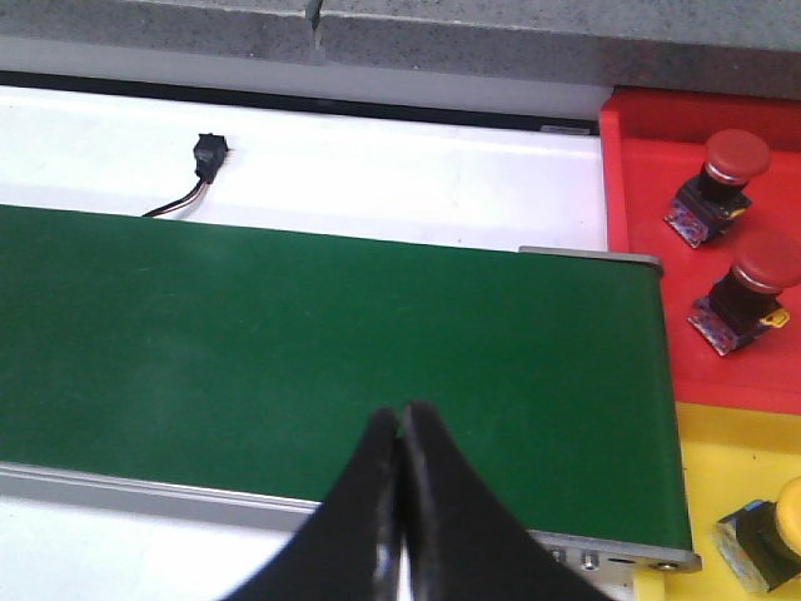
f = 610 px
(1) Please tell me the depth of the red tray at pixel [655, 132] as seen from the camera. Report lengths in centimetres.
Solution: Approx. 47.8 centimetres.
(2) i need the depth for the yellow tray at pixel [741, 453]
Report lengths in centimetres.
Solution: Approx. 34.7 centimetres.
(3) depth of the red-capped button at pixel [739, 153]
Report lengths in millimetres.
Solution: Approx. 374 millimetres.
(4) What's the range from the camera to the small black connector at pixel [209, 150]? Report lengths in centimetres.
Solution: Approx. 46.9 centimetres.
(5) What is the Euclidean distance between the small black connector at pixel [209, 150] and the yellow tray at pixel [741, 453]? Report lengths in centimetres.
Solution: Approx. 40.6 centimetres.
